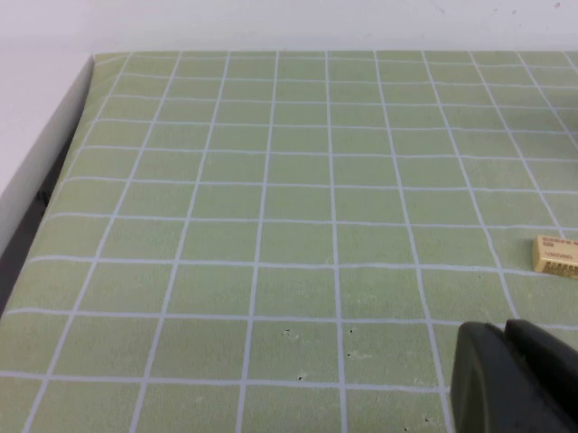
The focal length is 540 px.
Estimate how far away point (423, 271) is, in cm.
32.6
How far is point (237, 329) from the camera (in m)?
0.293
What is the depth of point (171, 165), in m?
0.408
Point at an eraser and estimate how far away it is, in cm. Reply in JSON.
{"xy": [554, 254], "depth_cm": 32.2}
